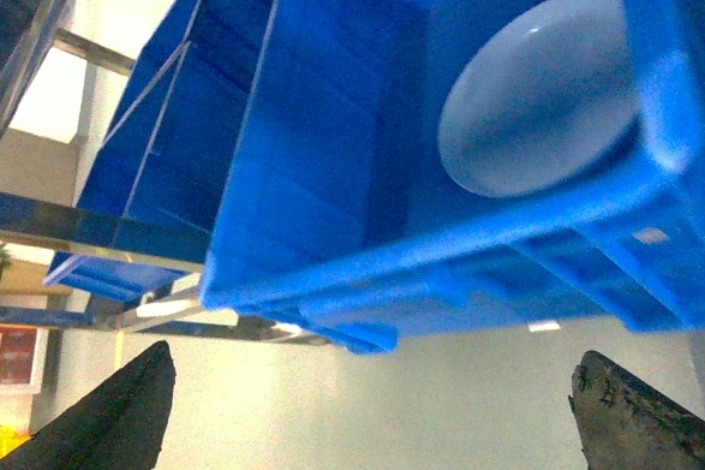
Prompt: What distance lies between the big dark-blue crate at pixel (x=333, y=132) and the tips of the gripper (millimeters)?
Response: 427 millimeters

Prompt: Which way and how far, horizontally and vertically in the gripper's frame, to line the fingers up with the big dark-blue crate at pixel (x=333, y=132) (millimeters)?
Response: 12 millimeters to the left, 73 millimeters down

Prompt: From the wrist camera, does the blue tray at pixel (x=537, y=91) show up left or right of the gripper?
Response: right

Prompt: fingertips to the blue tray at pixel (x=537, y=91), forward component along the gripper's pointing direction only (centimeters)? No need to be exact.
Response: 35 centimeters

